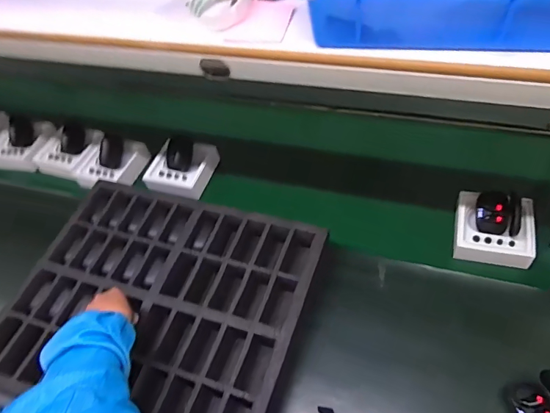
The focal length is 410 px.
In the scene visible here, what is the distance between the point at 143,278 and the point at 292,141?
942 millimetres

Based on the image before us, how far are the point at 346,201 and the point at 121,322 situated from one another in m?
0.97

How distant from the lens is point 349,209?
1.43 meters

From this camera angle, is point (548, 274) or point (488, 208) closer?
point (488, 208)

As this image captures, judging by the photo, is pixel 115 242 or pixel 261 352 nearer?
pixel 261 352

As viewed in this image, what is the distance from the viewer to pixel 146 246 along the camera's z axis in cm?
83.5

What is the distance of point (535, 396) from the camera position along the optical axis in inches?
23.31

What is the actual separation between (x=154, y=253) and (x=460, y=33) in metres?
0.65

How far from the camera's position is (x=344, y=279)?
2.721ft

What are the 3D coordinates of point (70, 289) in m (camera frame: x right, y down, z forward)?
(-0.390, 0.162, 0.809)

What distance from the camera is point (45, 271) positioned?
83.1cm

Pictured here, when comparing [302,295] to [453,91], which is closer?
[453,91]

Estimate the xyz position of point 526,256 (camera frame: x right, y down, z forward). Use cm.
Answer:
(46.2, 9.1, 71.8)

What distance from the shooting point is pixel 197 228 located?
0.83 meters

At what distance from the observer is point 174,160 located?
1000 mm

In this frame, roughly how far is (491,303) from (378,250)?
67.2cm

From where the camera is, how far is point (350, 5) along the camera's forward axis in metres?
0.42

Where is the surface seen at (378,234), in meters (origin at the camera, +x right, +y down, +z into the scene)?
(0.366, 0.101, 1.411)

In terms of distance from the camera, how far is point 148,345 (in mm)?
719

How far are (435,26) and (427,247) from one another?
3.392ft

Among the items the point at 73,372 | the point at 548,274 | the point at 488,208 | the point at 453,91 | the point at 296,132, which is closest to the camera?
the point at 73,372

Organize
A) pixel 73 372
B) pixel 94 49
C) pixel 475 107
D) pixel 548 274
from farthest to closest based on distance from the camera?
pixel 475 107 > pixel 548 274 > pixel 94 49 > pixel 73 372

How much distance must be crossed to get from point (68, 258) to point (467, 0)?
812 mm
